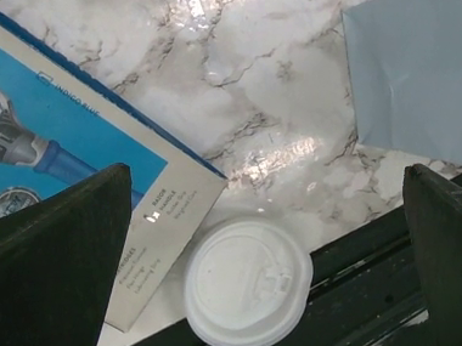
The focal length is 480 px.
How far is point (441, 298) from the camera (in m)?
0.11
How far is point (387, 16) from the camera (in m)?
0.32
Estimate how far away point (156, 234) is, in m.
0.30
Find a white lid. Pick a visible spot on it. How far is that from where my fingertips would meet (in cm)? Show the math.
Where the fingertips would meet: at (267, 175), depth ~ 14.9 cm
White lid: at (248, 278), depth ~ 34.1 cm
Forward = object depth - fingertip depth = 34.1 - 14.9 = 19.2 cm
Right of the fingertips ~ -2.2 cm
Down from the fingertips ~ 9.9 cm
Straight-line distance = sqrt(forward**2 + right**2 + down**2) = sqrt(19.2**2 + (-2.2)**2 + 9.9**2) = 21.7 cm
